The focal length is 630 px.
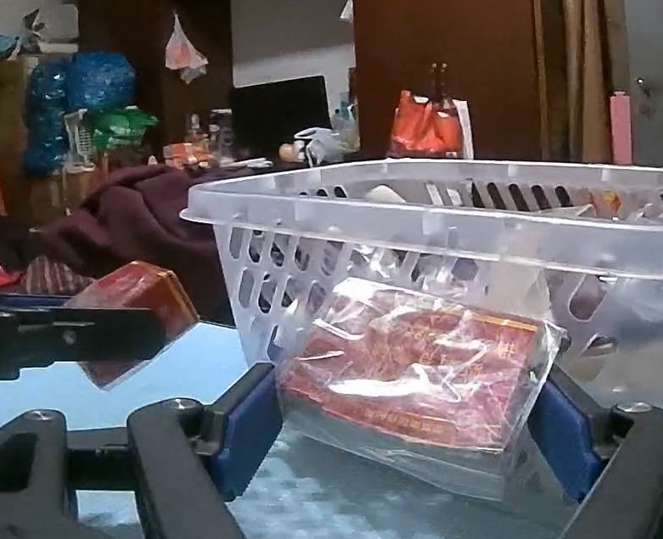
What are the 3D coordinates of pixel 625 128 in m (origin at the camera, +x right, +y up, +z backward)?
(1.216, 0.581, -2.388)

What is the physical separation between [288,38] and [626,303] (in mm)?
3293

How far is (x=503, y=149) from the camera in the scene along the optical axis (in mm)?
2321

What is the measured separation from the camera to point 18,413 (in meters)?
0.36

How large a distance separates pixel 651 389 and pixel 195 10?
3.48 metres

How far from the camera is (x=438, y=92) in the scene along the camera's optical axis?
7.895 ft

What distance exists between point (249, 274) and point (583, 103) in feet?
8.02

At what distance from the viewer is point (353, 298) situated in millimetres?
153

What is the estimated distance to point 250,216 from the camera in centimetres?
28.4

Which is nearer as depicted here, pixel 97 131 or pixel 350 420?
pixel 350 420

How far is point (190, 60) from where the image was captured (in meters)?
3.23

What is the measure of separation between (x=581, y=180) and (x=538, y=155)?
2.05m

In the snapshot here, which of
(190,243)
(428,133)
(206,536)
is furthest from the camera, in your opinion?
(428,133)

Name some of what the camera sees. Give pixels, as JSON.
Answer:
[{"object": "basket", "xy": [498, 212]}]

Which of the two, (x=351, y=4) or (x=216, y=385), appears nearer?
(x=216, y=385)

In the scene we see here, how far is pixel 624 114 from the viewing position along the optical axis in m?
2.39

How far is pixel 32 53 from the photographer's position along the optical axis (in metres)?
3.27

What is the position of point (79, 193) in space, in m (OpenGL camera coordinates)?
(-1.288, 0.367, -3.025)
